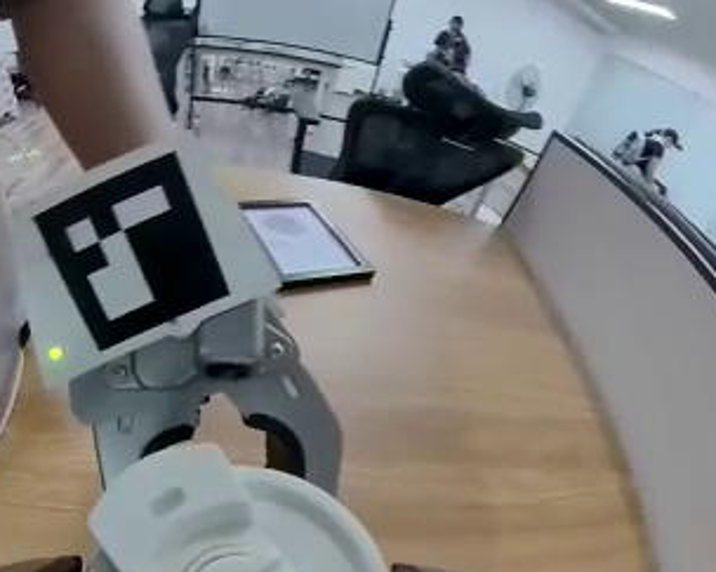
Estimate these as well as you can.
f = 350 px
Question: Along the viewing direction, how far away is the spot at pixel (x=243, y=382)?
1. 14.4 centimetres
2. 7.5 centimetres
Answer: 1

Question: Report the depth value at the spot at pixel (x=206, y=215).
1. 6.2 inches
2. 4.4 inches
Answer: 2

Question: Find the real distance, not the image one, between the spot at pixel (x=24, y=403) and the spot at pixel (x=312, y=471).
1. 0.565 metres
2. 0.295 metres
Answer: 2

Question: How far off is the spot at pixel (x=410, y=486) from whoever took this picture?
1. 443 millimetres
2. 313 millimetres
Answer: 2

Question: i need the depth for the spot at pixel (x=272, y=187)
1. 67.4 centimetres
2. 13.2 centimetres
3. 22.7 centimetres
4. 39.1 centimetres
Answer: 1

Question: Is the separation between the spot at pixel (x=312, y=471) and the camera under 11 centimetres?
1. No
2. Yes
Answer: 1

